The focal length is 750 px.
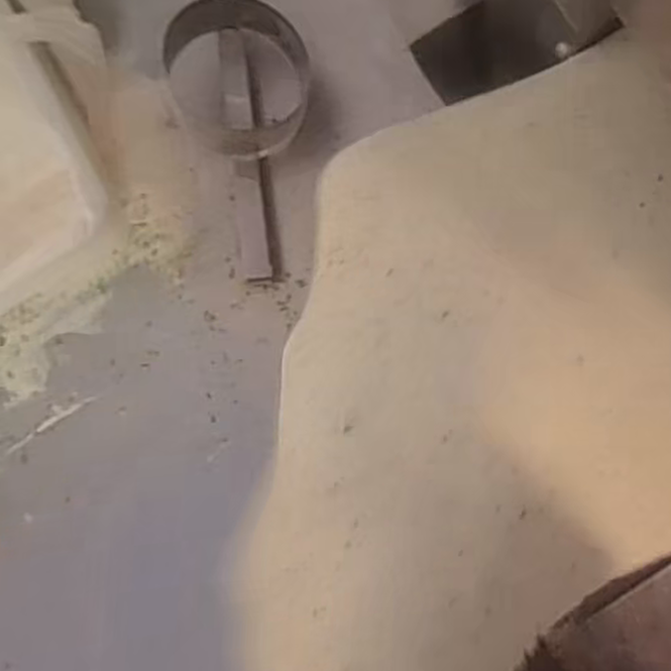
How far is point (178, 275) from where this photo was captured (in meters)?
0.656

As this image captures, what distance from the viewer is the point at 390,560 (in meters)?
0.383

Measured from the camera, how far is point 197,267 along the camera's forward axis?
25.66 inches

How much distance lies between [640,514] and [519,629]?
0.101m

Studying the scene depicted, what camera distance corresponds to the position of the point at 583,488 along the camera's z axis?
1.382ft

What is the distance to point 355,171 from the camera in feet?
1.592

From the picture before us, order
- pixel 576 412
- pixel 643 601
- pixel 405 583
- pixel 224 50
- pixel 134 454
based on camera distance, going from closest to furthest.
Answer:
1. pixel 405 583
2. pixel 576 412
3. pixel 643 601
4. pixel 224 50
5. pixel 134 454

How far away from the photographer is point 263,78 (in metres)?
0.618

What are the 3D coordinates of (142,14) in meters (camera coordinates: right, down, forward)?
(-0.137, -0.243, 0.617)

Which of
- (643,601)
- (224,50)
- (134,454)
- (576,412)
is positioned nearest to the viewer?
(576,412)

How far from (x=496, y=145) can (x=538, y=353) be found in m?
0.161

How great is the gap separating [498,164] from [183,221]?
280 mm

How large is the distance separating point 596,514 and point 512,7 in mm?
490

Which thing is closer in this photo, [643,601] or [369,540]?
[369,540]

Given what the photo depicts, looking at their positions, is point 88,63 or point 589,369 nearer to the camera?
point 589,369

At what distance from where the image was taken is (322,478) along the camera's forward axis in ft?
1.343

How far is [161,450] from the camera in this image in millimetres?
665

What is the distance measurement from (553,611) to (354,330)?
20.3cm

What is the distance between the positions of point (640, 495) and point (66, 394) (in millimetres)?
475

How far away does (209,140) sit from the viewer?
0.627 metres

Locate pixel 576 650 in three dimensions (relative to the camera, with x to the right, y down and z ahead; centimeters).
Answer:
(18.8, 24.4, 55.0)

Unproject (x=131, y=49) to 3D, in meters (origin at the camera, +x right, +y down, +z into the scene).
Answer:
(-0.148, -0.219, 0.627)

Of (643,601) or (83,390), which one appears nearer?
(643,601)
